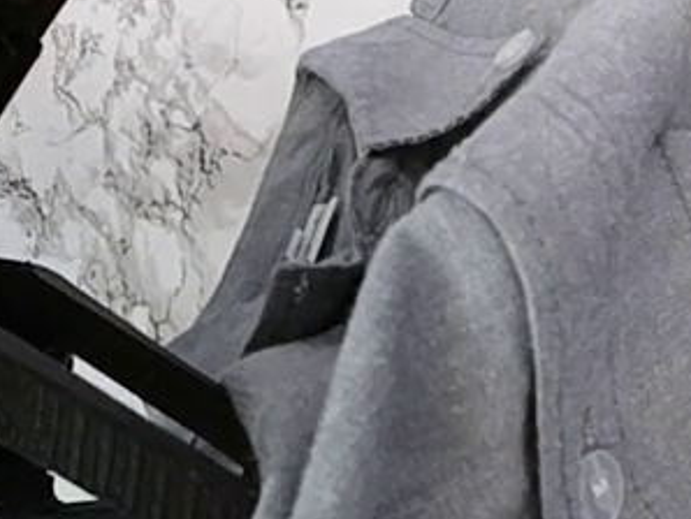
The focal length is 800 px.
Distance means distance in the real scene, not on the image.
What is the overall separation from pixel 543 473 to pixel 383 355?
39 millimetres

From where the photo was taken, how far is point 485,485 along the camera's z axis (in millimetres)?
125

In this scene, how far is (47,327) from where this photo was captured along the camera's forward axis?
15.5cm

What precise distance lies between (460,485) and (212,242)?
19.6 centimetres

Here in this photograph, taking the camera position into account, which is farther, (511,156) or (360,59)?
(360,59)

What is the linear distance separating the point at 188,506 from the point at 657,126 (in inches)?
5.17

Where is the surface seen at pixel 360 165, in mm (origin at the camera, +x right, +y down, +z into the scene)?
(4, -24, 205)

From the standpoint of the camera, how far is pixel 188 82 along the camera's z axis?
0.342m

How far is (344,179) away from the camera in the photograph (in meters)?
0.210

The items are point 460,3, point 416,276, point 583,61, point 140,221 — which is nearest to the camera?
point 416,276

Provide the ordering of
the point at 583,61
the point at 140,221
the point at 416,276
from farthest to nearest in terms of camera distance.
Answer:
1. the point at 140,221
2. the point at 583,61
3. the point at 416,276

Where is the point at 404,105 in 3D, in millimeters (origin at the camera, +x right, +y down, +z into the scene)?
(16, -39, 202)

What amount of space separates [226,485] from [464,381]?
0.048 m

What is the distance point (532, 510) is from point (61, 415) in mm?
83

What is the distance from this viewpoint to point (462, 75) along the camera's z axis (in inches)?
7.85

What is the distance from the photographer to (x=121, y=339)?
15.2cm

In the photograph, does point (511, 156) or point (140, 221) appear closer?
point (511, 156)

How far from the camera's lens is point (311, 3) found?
313mm

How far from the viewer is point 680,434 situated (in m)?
0.147

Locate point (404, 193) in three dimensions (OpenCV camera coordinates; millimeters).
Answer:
(15, -16, 196)

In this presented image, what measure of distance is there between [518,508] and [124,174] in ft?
0.873

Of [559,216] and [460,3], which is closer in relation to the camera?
[559,216]

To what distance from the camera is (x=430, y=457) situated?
0.395 ft
